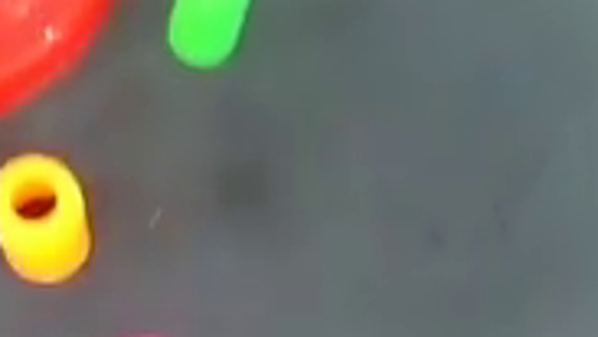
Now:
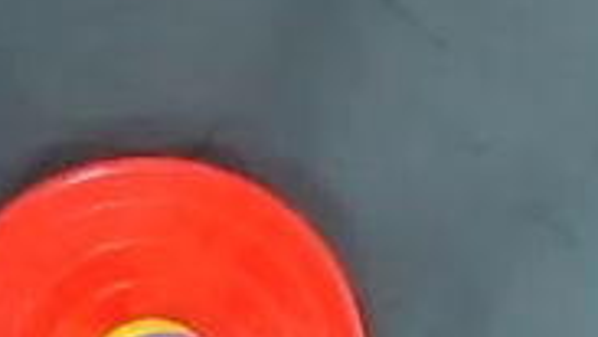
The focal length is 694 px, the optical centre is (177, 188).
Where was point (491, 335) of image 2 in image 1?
out of view
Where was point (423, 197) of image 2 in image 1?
out of view
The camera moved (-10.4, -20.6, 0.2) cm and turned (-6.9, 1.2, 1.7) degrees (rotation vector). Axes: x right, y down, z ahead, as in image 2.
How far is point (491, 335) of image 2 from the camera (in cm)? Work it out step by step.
Match in image 1: out of view, so can't triangulate
Estimated depth ≈ 28.3 cm
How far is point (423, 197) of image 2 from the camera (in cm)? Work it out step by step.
Match in image 1: out of view, so can't triangulate
Estimated depth ≈ 28.8 cm
